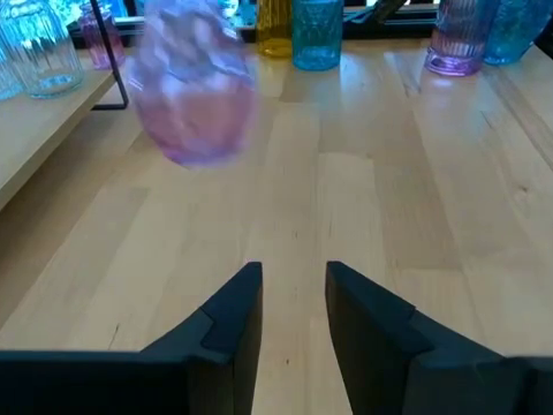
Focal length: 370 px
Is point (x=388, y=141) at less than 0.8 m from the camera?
yes
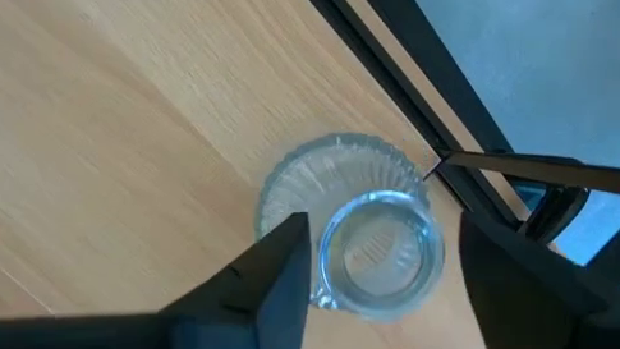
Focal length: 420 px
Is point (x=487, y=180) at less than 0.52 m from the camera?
yes
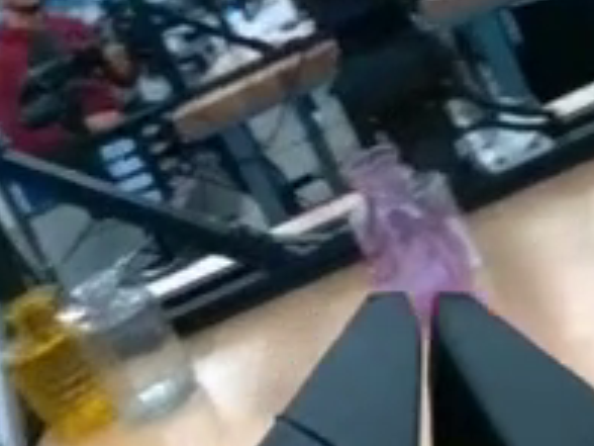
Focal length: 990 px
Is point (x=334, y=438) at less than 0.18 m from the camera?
yes
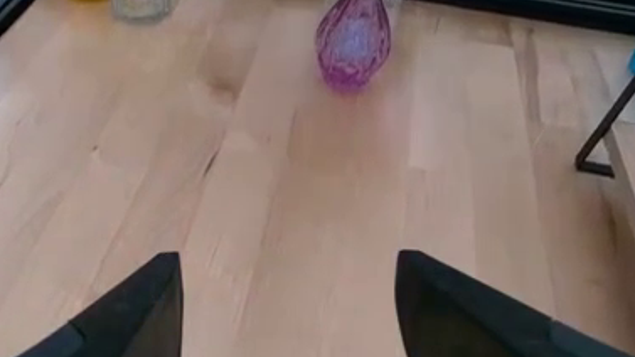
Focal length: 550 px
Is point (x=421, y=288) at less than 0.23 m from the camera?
yes
